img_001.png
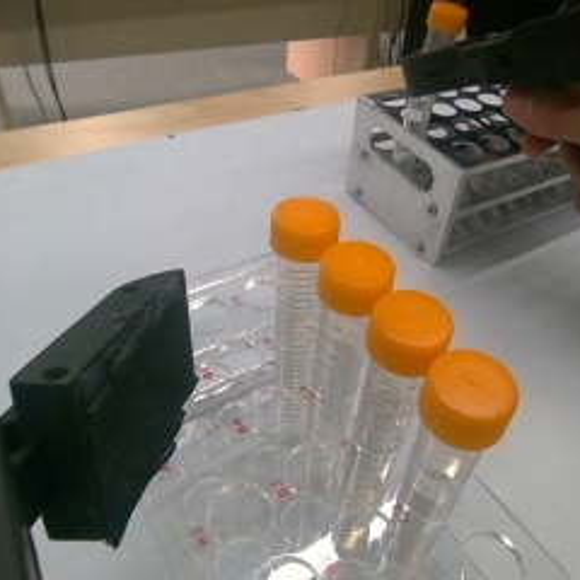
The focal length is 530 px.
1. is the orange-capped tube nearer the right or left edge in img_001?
right
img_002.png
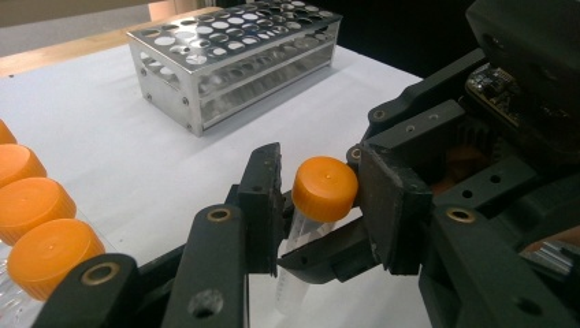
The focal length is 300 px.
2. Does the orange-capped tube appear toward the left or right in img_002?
left
